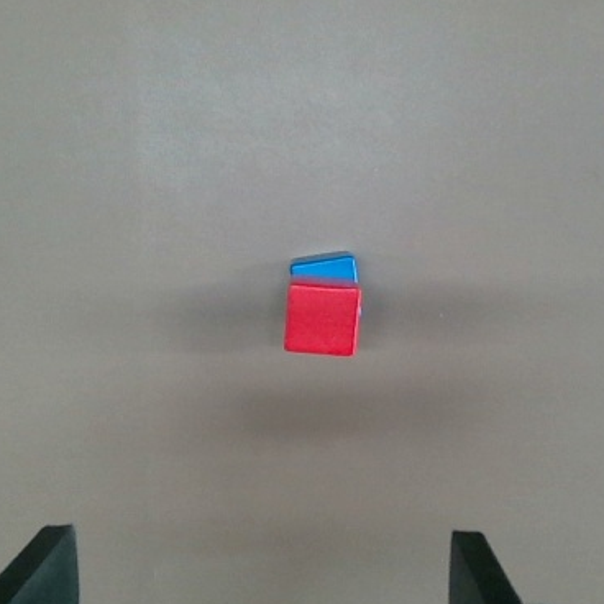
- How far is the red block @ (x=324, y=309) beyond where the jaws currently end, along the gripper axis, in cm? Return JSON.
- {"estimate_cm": 27.8}
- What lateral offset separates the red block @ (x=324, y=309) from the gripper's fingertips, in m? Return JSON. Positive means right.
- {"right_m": 0.022}
